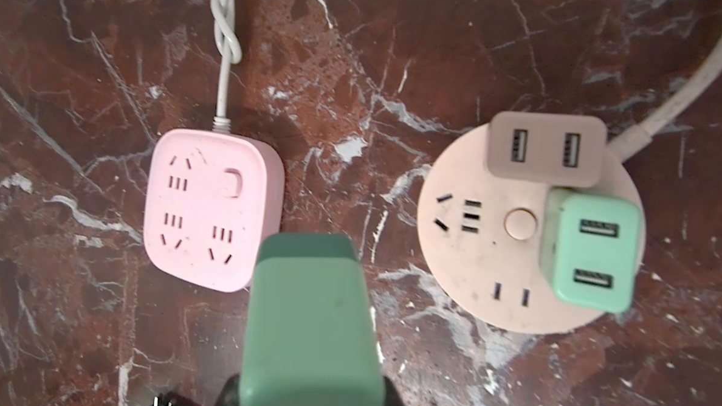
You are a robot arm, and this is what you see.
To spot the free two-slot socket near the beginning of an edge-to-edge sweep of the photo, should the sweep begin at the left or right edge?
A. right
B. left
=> A
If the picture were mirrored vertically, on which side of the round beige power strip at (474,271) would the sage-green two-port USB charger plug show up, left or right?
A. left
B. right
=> A
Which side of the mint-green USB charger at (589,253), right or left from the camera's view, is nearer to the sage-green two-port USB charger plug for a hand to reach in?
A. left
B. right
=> A
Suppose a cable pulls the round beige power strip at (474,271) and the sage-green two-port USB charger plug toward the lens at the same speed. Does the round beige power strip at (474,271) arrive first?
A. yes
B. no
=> B
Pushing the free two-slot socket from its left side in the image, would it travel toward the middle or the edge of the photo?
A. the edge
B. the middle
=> A
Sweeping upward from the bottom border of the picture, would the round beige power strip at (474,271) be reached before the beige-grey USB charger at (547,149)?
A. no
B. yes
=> B
